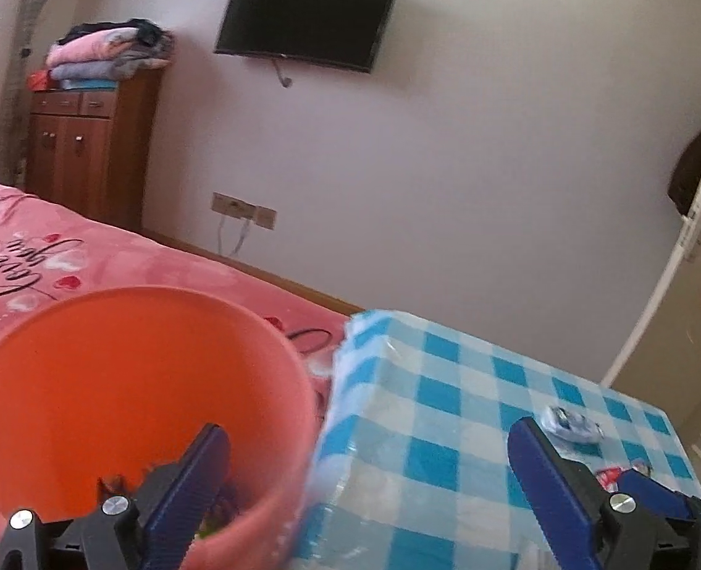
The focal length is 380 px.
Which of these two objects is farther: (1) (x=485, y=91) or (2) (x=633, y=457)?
(1) (x=485, y=91)

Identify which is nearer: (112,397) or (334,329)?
(112,397)

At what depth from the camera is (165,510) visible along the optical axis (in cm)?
6.8

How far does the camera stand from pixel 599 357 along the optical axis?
4.827 ft

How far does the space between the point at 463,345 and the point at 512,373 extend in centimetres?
8.9

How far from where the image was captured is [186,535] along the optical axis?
0.07 metres

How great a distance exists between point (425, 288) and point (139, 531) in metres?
1.59

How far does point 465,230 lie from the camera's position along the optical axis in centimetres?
147.4

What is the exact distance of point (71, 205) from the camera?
1.61 metres

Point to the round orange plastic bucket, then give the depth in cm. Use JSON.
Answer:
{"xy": [128, 387], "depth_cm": 25.7}

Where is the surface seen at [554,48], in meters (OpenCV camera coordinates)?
(0.765, -0.943, 1.103)

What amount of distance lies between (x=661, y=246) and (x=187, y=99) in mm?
2275

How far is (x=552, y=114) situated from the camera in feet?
3.97

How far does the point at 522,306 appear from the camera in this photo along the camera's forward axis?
4.950ft

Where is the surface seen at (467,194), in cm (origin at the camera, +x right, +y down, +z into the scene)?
(45.7, -36.4, 142.2)

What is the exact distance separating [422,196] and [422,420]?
121.8cm

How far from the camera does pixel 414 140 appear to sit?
1.41 m

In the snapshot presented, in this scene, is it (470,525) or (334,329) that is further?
(334,329)
